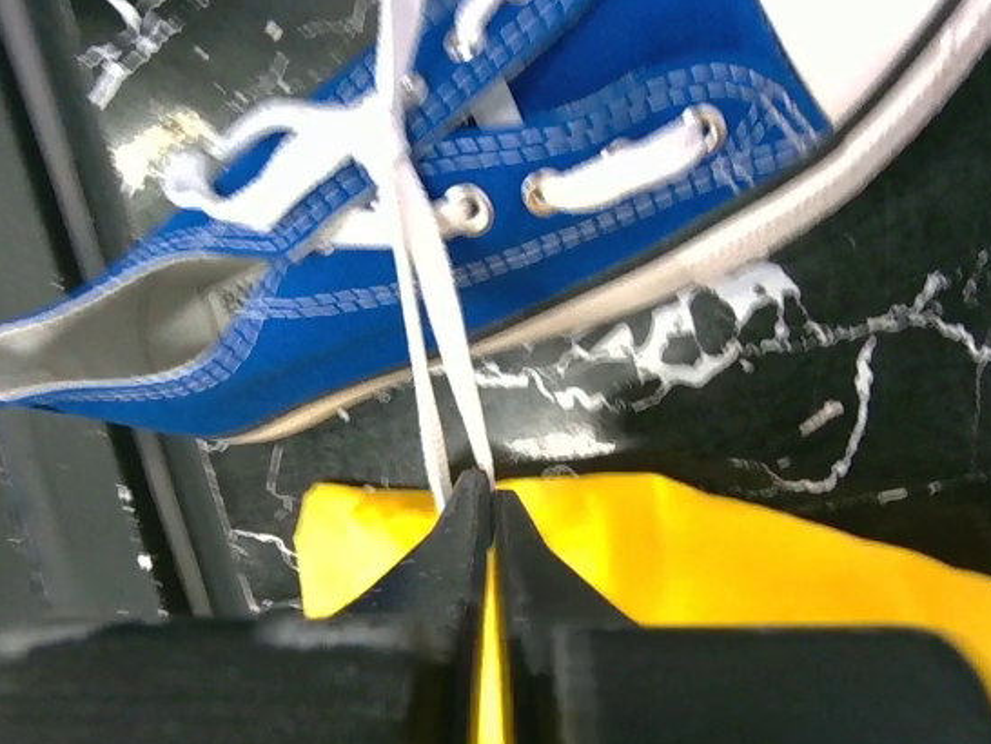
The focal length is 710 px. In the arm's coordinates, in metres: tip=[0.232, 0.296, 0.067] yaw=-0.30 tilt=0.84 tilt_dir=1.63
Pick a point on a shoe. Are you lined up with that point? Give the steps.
Shoe: pixel (583, 140)
Going straight down, the gripper lands at: (568, 460)
Offset right in the image ≈ 0.020 m
Offset up in the image ≈ 0.072 m
Image right, in the arm's axes = (cos(yaw), sin(yaw)) = (cos(-0.30), sin(-0.30)) = (0.955, -0.296)
Image up, in the arm's axes = (-sin(yaw), cos(yaw)) = (0.296, 0.955)
Move = offset right × image right + offset up × image up = 0.020 × (0.955, -0.296) + 0.072 × (0.296, 0.955) = (0.040, 0.063) m
Goal = tip + move = (0.232, 0.296) + (0.040, 0.063) = (0.272, 0.359) m
Length of the move = √(0.040² + 0.063²) = 0.075 m
Lined up (within 0.02 m)? 0.075 ≥ 0.02, so no
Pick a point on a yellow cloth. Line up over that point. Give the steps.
Yellow cloth: pixel (679, 556)
Going straight down, the gripper lands at: (568, 460)
Offset right in the image ≈ 0.034 m
Offset up in the image ≈ -0.019 m
Image right, in the arm's axes = (cos(yaw), sin(yaw)) = (cos(-0.30), sin(-0.30)) = (0.955, -0.296)
Image up, in the arm's axes = (-sin(yaw), cos(yaw)) = (0.296, 0.955)
Move = offset right × image right + offset up × image up = 0.034 × (0.955, -0.296) + (-0.019) × (0.296, 0.955) = (0.027, -0.028) m
Goal = tip + move = (0.232, 0.296) + (0.027, -0.028) = (0.259, 0.268) m
Length of the move = √(0.027² + (-0.028)²) = 0.039 m
Lined up before the move (within 0.02 m)? 0.039 ≥ 0.02, so no
